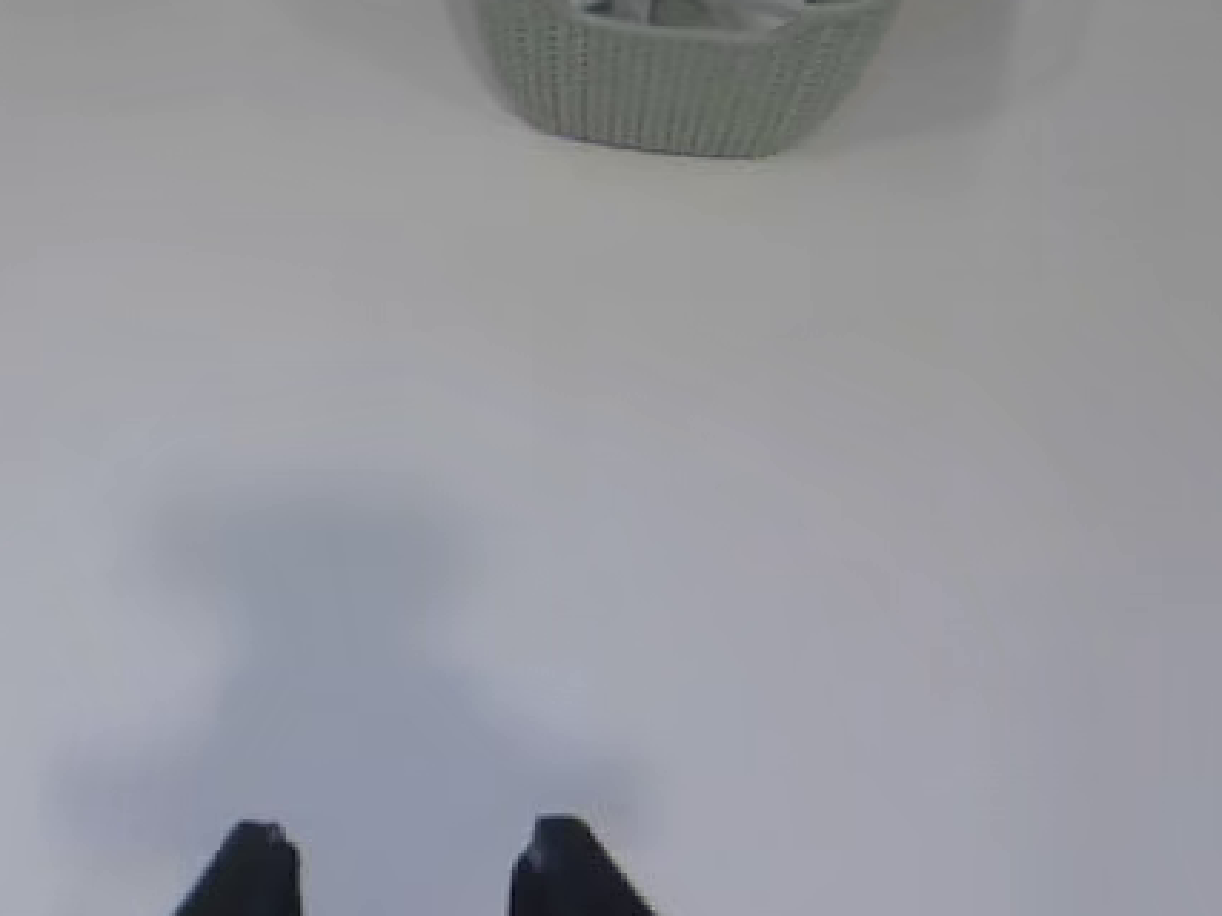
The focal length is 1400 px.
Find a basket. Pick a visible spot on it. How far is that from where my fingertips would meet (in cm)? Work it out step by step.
Where the fingertips would meet: at (395, 862), depth ≈ 12.1 cm
Basket: at (653, 75), depth ≈ 46.9 cm
Forward = object depth − fingertip depth = 46.9 − 12.1 = 34.8 cm
Right of the fingertips ≈ 8.3 cm
Down from the fingertips ≈ -18.9 cm
Straight-line distance = √(forward² + right² + down²) = √(34.8² + 8.3² + (-18.9)²) = 40.5 cm
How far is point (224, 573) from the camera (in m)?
0.48
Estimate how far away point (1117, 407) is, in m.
0.47
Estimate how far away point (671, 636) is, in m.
0.46
